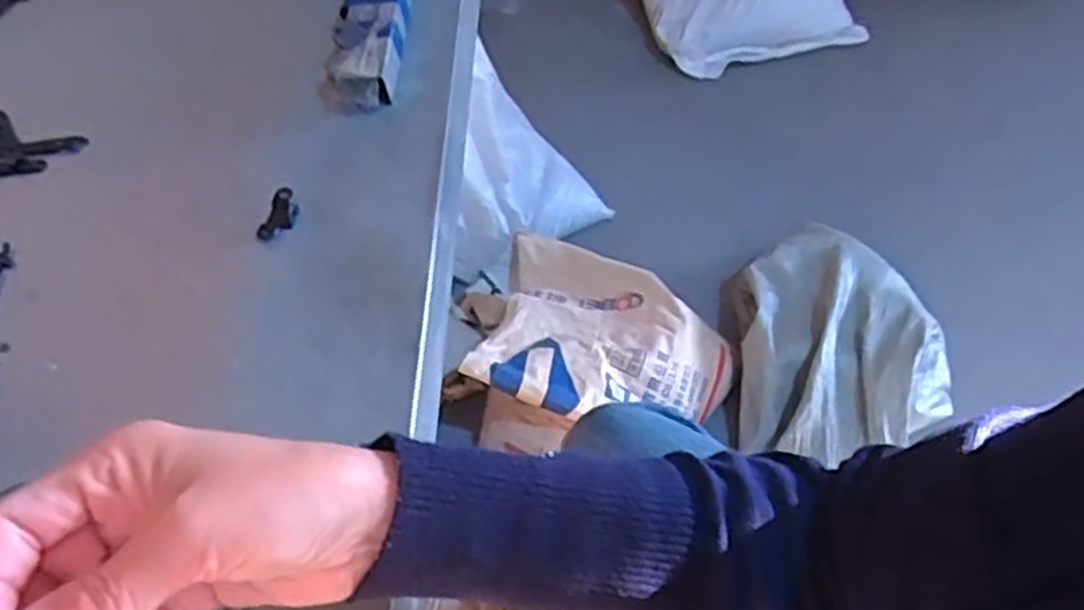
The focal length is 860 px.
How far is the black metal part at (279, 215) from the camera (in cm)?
44.6
